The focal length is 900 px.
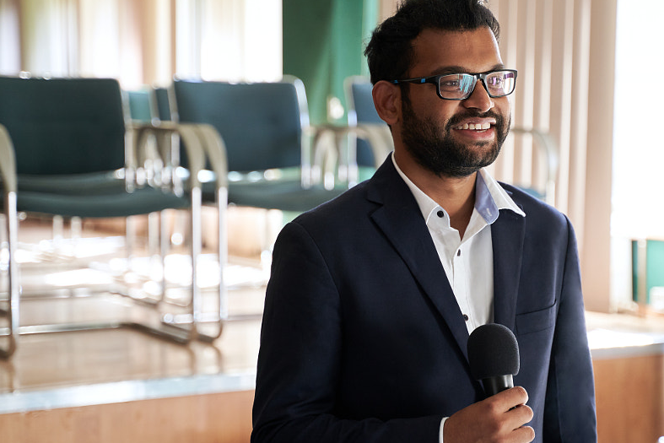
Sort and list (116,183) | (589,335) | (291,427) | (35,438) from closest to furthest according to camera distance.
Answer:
(291,427) → (35,438) → (589,335) → (116,183)

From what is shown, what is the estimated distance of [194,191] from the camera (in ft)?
9.54

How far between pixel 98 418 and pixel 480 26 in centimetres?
154

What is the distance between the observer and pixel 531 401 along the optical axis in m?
1.18

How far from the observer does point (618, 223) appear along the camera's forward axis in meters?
3.92

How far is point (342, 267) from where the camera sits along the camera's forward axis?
110 centimetres

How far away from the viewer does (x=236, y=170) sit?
12.1 ft

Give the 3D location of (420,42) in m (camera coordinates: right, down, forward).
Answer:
(0.11, -0.23, 1.15)

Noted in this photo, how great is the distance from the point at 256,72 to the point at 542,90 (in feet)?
8.85

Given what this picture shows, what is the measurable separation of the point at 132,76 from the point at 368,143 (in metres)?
4.13

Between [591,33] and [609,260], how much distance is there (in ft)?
3.02

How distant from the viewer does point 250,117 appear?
3721mm

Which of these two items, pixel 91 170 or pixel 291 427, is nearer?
pixel 291 427

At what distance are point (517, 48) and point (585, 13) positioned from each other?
37 cm

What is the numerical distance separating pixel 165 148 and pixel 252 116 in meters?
0.50

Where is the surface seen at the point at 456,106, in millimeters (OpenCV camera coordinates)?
(153, -142, 1119)

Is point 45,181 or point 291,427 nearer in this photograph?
point 291,427

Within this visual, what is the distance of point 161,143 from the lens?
3372 millimetres

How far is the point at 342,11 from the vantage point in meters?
5.41

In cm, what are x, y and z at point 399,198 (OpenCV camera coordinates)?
(9, -3, 117)

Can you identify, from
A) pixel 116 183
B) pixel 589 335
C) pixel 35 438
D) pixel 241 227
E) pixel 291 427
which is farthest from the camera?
pixel 241 227

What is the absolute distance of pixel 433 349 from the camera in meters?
1.10

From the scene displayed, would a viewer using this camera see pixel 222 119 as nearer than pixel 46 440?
No
